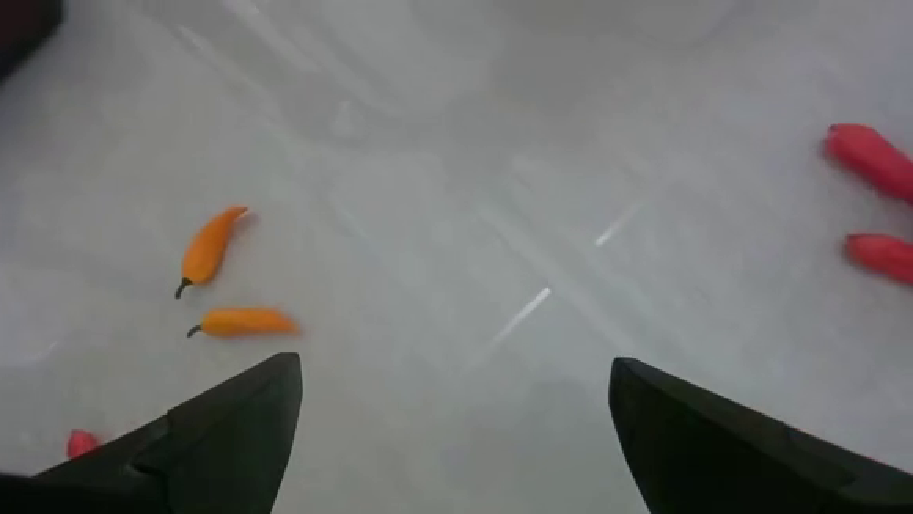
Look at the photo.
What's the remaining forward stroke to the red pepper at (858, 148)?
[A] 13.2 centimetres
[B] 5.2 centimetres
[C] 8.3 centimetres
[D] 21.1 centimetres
A
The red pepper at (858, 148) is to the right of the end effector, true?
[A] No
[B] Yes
B
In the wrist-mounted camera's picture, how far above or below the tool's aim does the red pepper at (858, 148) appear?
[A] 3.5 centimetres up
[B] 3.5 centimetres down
A
